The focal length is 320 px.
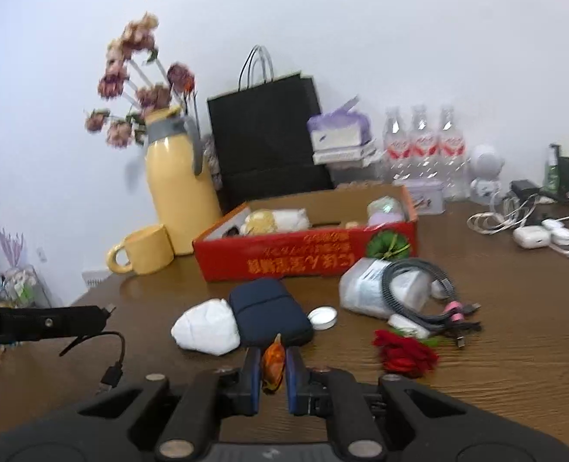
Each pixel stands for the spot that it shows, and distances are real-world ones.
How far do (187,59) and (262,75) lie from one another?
22.8cm

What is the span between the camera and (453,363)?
9.04 inches

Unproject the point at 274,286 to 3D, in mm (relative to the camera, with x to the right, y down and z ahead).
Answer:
(-11, 65, 376)

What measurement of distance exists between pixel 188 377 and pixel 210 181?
1.472ft

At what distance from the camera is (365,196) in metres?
0.58

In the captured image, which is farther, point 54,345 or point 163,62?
point 163,62

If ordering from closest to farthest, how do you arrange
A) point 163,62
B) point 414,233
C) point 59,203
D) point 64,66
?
point 414,233, point 163,62, point 64,66, point 59,203

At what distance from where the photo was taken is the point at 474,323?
0.850 ft

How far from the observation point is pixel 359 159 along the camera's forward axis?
584mm

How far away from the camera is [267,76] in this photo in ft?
2.38

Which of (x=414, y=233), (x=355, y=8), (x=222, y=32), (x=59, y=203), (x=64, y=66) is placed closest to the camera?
(x=414, y=233)

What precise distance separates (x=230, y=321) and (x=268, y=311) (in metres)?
0.05

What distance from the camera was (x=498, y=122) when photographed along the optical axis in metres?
0.58

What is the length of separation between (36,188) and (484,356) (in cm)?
168.6

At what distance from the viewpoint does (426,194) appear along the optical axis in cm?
58.4

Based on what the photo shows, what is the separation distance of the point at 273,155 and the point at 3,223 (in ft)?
6.13

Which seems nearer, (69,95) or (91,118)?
(91,118)

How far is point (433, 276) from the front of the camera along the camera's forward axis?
0.31 meters

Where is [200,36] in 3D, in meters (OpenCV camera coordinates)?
(-0.214, -0.531, 0.732)

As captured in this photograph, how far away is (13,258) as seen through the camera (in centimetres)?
151.2

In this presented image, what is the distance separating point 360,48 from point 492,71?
30.7 centimetres

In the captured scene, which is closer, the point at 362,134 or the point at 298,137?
the point at 362,134

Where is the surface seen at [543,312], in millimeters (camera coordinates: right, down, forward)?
(277, 73, 251)
